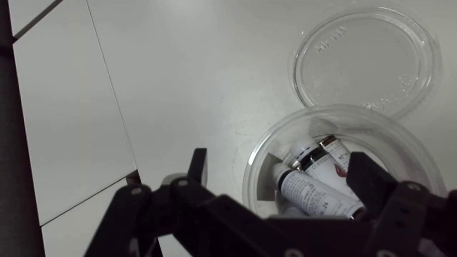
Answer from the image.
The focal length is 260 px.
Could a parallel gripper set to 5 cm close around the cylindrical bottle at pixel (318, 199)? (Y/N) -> Y
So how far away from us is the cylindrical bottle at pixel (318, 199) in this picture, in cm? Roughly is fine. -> 18 cm
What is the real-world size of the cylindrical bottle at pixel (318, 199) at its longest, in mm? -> 68 mm
